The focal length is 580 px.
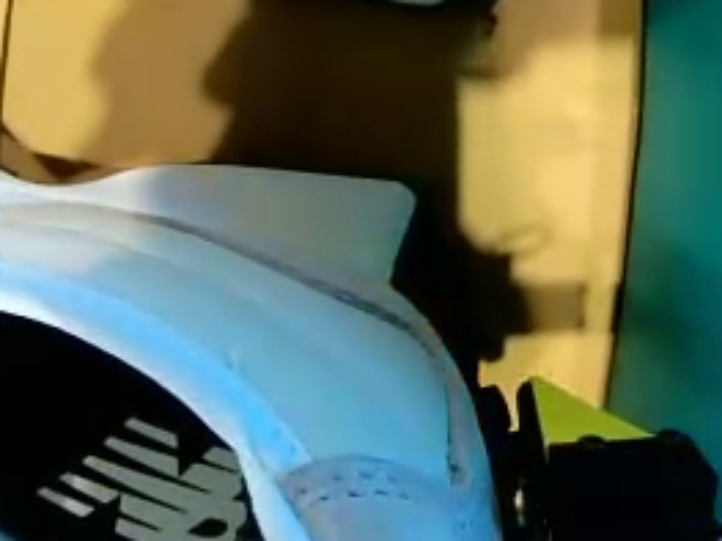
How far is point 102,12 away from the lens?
15.8cm

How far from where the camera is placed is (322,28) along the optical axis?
0.157 meters

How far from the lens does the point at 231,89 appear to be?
16.2 centimetres

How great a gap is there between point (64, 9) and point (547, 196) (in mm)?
166

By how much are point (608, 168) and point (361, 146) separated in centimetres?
7.5

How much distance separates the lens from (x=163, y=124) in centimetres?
16.6

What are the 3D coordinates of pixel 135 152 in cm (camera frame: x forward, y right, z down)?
(16.8, -7.1, -3.3)

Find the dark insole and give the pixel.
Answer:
(61,506)

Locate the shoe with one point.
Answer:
(160, 284)

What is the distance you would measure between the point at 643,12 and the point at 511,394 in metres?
0.128

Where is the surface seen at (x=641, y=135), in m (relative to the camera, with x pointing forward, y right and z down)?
(0.159, 0.085, -0.040)

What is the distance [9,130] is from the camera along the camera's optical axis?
0.168m

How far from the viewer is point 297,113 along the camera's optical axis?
163mm

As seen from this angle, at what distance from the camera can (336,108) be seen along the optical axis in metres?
0.162

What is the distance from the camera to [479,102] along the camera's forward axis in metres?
0.160

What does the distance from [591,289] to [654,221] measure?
31 mm
